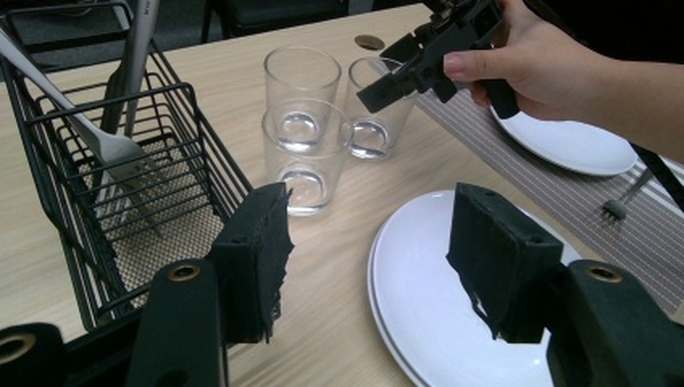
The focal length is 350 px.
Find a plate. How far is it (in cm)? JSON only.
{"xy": [573, 144], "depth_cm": 46.1}
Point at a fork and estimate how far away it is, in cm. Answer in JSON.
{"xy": [617, 205], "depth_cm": 39.8}
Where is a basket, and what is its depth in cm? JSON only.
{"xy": [125, 236], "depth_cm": 27.3}
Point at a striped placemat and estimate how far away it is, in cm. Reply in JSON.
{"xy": [638, 244], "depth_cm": 37.3}
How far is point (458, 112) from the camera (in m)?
0.474
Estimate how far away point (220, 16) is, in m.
1.027
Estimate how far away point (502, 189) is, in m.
0.394
